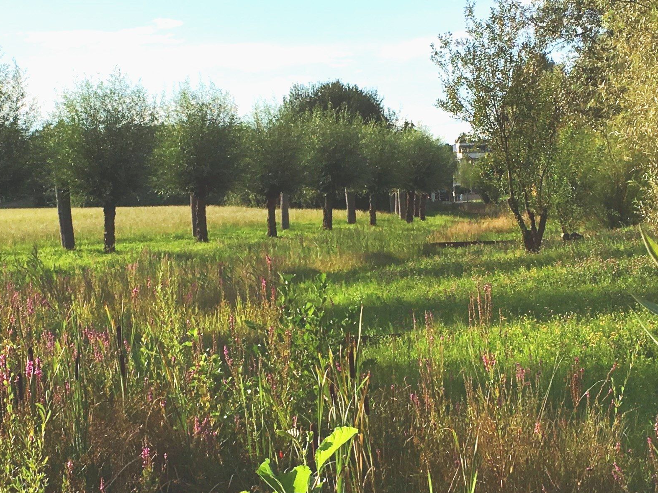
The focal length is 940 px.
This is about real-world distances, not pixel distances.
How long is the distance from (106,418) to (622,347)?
5.01 m

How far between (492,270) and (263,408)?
12.5 meters

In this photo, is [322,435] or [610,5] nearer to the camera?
[322,435]

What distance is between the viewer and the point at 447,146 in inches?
2758

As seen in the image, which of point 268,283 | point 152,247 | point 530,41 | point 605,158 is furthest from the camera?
point 152,247

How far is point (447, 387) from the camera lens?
281 inches

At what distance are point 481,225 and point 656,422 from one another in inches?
1360

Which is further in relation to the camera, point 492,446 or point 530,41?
point 530,41

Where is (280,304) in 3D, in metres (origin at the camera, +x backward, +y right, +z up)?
(-6.68, -0.34, -0.41)

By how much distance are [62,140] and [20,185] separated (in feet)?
10.2

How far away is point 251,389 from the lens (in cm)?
519

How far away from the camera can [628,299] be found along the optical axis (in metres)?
11.9

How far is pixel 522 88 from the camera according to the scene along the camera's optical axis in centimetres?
2227

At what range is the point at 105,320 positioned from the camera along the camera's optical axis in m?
9.56

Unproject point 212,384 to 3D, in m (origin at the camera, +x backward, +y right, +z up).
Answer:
(-5.48, -0.67, -0.81)

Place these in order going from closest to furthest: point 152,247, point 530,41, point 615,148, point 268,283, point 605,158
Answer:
point 268,283, point 615,148, point 530,41, point 605,158, point 152,247

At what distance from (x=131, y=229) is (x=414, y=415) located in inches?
1488

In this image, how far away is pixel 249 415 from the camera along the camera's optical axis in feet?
16.5

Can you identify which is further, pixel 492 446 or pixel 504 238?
pixel 504 238

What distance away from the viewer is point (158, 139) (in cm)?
3696

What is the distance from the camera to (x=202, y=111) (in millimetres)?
37034

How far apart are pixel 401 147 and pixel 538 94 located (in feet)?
105

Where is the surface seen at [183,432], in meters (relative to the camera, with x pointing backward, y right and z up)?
(-5.20, -0.81, -1.03)
